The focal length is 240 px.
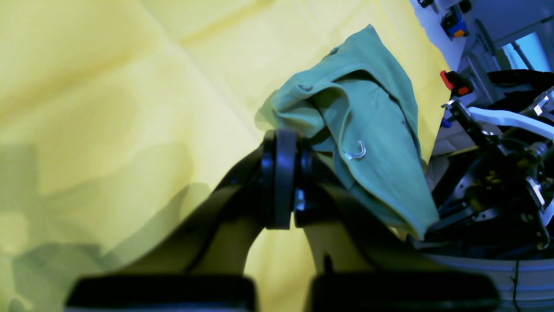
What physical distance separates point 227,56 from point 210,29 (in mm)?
33

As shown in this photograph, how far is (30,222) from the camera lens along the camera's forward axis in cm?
14.5

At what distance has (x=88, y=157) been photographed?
0.551 ft

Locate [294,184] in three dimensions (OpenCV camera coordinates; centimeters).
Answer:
(0.5, 1.1, 9.8)

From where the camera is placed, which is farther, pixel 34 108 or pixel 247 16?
pixel 247 16

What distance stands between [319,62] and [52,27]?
284 millimetres

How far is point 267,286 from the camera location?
21.8 centimetres

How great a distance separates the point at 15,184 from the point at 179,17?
190 mm

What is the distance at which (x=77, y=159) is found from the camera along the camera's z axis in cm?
16.5

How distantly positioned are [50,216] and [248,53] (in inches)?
8.96

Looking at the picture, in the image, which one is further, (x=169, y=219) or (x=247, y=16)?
(x=247, y=16)

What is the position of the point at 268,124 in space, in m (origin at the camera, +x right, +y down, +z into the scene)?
(-0.015, -0.038, 0.262)

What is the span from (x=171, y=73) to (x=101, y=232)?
14.2 cm

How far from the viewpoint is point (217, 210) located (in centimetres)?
7.1

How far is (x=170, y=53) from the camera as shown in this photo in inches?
8.57

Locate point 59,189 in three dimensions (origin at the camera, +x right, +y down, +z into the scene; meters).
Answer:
(-0.150, 0.021, 0.156)

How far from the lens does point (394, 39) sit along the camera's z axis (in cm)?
51.6

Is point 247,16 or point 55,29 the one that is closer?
point 55,29

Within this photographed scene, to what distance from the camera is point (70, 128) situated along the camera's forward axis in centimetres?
16.6

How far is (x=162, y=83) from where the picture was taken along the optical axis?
20.8 centimetres

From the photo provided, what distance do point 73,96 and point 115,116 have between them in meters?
0.03
